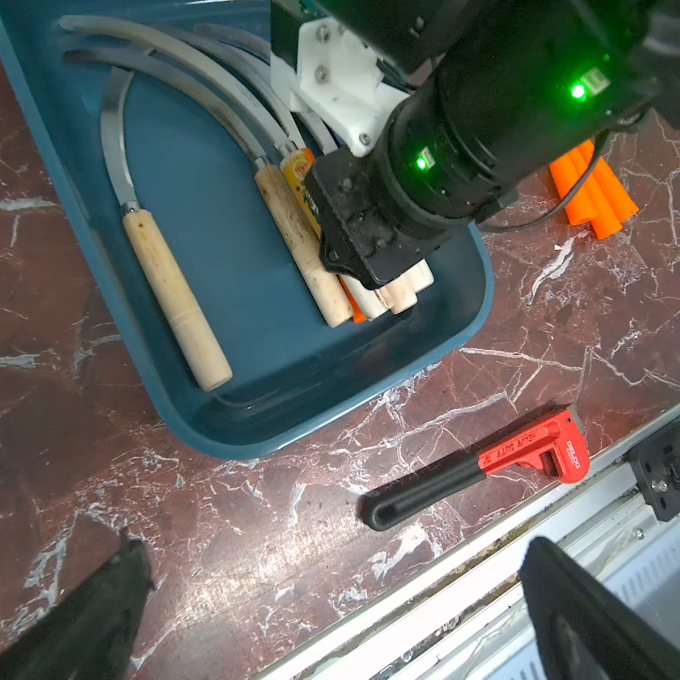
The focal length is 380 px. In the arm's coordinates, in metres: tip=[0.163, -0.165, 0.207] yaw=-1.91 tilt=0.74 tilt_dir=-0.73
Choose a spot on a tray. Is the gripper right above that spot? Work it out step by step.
Tray: at (283, 435)
Where the gripper would land: (246, 468)
Gap right in the image ≈ 0.012 m
Gap up in the image ≈ 0.024 m
Image right, in the arm's axes = (cos(yaw), sin(yaw)) = (cos(-1.91), sin(-1.91)) = (-0.333, -0.943)
Image up, in the arm's axes = (-sin(yaw), cos(yaw)) = (0.943, -0.333)
Move = gap right × image right + gap up × image up = 0.012 × (-0.333, -0.943) + 0.024 × (0.943, -0.333) = (0.019, -0.019) m
New position = tip + move = (0.163, -0.165) + (0.019, -0.019) = (0.182, -0.184) m
Distance to move = √(0.019² + (-0.019)²) = 0.027 m
Lined up (within 0.02 m)? 0.027 ≥ 0.02, so no
